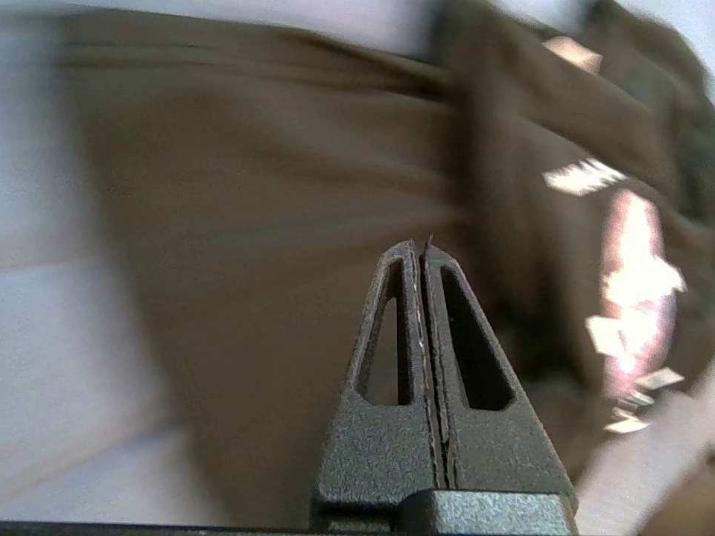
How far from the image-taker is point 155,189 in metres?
0.171

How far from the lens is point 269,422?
0.617 feet

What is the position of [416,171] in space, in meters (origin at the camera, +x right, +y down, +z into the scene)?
(0.028, -0.046, 0.232)

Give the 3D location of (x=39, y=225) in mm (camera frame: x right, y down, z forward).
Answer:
(-98, -13, 152)

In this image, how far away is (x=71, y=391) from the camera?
0.155 meters

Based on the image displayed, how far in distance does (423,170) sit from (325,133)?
0.053m

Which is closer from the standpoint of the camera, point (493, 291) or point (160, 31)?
point (160, 31)

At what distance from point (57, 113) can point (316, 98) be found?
0.096 m

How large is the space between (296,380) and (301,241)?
0.184 feet

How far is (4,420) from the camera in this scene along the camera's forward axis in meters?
0.145

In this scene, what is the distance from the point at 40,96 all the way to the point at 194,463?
132 mm

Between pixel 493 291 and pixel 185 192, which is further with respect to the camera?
pixel 493 291

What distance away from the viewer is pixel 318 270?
201 mm

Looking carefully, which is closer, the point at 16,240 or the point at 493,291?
the point at 16,240

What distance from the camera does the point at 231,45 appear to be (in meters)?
0.190

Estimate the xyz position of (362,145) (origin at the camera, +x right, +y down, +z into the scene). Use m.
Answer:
(0.002, -0.055, 0.218)

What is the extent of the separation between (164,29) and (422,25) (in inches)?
5.03

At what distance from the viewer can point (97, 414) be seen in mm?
159

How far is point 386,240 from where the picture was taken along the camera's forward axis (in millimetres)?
219

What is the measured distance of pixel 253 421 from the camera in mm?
185
